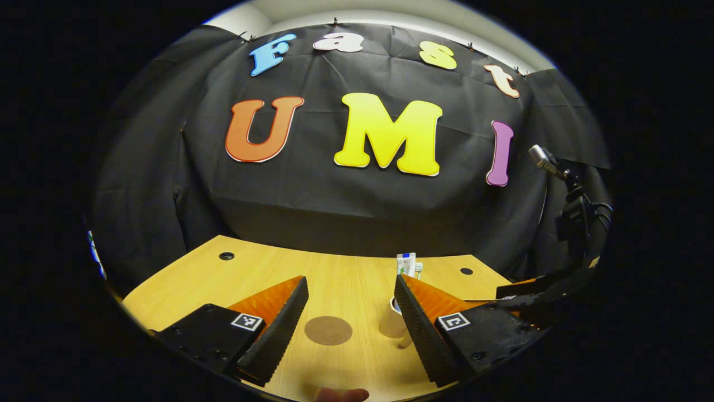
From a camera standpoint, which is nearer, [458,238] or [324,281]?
[324,281]

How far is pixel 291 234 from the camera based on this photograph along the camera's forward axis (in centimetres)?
57.4

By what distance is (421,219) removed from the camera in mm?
576

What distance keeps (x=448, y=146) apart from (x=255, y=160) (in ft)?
2.088

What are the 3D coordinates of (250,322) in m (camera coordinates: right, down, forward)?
(-0.050, 0.062, 0.056)

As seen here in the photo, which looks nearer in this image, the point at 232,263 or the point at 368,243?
the point at 232,263

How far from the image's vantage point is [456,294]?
41.3 centimetres

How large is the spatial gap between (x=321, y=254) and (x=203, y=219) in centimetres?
52.0

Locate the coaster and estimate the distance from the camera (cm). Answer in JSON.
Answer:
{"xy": [328, 330], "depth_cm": 27.4}

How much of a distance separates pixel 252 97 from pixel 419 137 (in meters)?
0.612

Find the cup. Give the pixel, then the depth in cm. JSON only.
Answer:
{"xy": [390, 325], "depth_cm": 26.1}

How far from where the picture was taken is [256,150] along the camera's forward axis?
1.618 ft

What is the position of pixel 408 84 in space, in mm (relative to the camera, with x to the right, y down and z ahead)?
(178, -486, 460)

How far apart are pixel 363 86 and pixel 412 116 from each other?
0.198 metres

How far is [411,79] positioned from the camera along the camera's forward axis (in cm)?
45.7

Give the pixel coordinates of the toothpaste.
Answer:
[406,263]

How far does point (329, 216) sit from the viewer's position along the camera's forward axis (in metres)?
0.558

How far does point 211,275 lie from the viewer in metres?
0.337

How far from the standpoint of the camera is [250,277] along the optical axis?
1.291 feet
